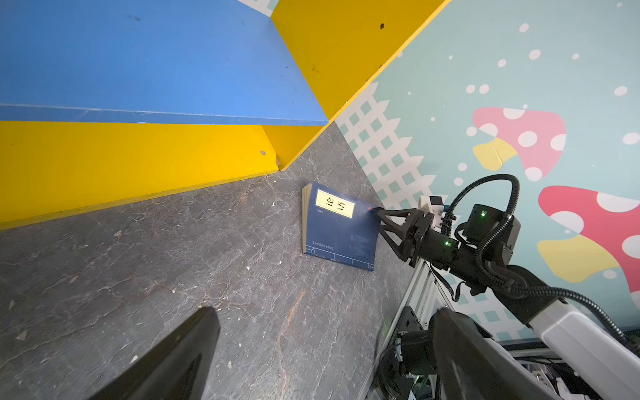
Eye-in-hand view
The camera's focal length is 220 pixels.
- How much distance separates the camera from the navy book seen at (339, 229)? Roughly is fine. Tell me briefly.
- 0.44 metres.
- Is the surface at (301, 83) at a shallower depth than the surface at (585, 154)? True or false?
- True.
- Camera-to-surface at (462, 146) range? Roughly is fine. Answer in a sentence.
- I'd estimate 0.57 metres.
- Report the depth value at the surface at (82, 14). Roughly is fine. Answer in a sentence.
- Its depth is about 0.16 metres.
